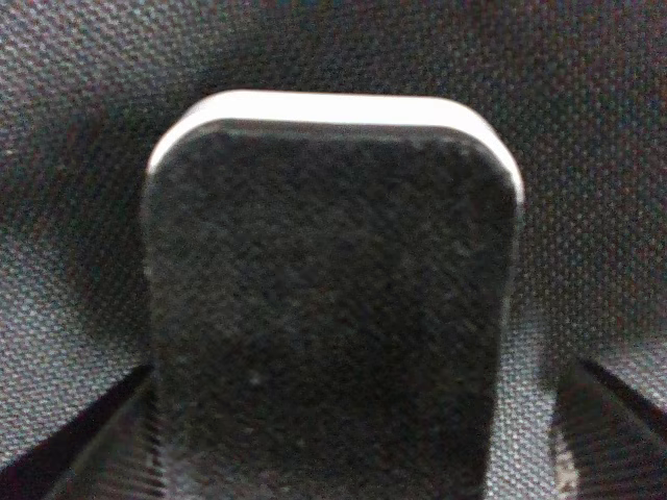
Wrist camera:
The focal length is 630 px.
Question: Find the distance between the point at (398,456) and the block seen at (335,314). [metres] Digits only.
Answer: 0.027

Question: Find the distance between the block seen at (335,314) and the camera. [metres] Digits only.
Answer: 0.094

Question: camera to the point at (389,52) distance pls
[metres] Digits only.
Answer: 0.112

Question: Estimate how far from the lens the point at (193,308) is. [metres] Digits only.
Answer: 0.094

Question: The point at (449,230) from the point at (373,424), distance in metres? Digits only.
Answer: 0.034

